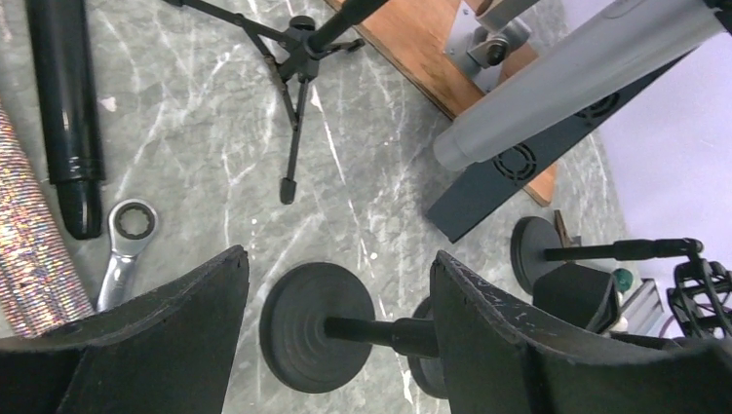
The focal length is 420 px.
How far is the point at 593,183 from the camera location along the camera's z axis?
0.735m

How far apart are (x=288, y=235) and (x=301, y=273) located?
0.118ft

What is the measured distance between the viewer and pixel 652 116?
74.7 centimetres

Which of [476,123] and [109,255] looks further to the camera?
[109,255]

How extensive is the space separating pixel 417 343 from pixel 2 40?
0.326m

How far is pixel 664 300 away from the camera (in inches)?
32.40

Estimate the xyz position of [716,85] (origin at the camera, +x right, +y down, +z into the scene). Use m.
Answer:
(0.558, -0.194, 0.675)

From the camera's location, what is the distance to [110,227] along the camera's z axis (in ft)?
0.905

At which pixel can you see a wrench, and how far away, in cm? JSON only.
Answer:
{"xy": [131, 234], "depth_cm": 28.5}

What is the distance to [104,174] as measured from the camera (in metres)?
0.270

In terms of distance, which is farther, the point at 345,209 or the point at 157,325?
the point at 345,209

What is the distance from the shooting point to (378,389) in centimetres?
39.7

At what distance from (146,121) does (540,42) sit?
2.076 ft

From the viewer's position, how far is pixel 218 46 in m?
0.352

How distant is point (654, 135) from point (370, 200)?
2.018ft

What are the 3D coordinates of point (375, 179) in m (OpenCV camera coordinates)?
(0.010, -0.028, 0.435)

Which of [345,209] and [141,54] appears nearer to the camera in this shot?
[141,54]

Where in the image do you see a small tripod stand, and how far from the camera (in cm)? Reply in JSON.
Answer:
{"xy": [290, 49], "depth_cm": 33.0}

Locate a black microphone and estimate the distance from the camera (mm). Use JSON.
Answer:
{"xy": [66, 97], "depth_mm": 254}

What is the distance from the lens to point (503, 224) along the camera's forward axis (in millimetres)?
557
